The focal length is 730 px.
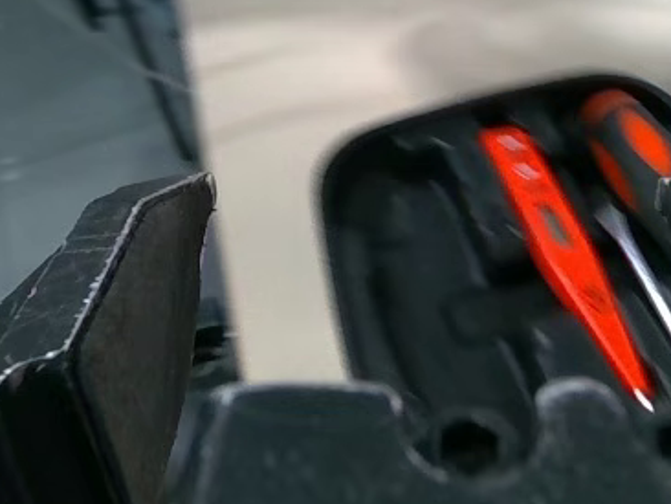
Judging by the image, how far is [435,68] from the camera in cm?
31.2

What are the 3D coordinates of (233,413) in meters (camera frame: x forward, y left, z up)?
(0.053, 0.007, -0.011)

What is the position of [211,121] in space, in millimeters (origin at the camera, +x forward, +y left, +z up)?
(306, 51, 55)

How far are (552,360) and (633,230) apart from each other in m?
0.060

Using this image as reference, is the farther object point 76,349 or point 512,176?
point 512,176

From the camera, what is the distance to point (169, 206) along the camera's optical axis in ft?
0.278

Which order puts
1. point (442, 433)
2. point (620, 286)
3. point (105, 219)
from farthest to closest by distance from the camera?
1. point (620, 286)
2. point (105, 219)
3. point (442, 433)

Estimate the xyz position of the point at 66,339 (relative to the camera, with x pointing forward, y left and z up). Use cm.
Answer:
(6.1, 2.1, -0.7)

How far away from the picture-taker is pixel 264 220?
274 mm

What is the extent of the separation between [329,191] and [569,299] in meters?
0.086

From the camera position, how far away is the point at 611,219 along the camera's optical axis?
242 millimetres

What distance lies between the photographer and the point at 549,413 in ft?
0.171

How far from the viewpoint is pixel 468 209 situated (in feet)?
0.817

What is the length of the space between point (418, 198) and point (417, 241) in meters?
0.018

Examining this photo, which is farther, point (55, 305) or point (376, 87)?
point (376, 87)

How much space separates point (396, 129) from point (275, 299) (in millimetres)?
73

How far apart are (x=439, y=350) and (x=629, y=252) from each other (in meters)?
0.071

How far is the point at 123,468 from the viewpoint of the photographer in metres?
0.068

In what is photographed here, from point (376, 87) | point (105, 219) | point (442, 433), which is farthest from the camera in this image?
point (376, 87)

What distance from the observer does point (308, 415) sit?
5.2 cm

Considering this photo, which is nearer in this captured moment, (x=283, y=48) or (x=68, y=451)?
(x=68, y=451)

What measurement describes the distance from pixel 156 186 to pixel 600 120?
8.13 inches

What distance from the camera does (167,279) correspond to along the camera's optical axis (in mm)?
83
